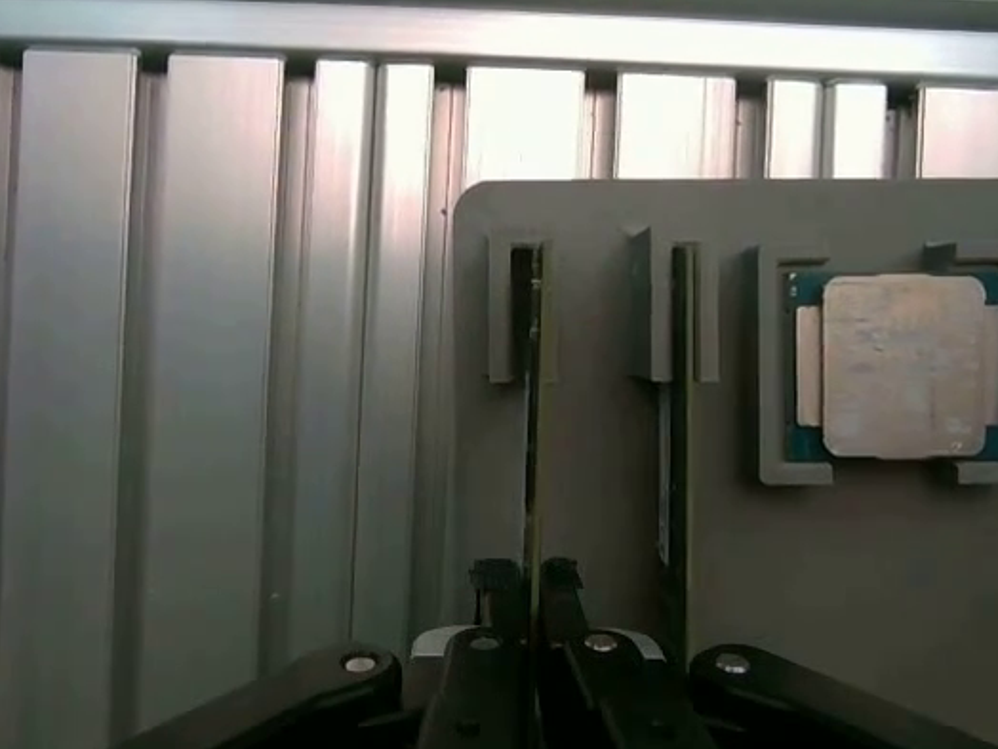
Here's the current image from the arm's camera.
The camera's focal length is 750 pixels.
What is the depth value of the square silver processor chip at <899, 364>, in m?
0.174
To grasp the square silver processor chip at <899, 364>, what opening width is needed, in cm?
3.9
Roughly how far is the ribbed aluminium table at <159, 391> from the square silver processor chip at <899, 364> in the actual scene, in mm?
185
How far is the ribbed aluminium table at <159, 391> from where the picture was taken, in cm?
19.9
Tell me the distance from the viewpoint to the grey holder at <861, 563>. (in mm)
187
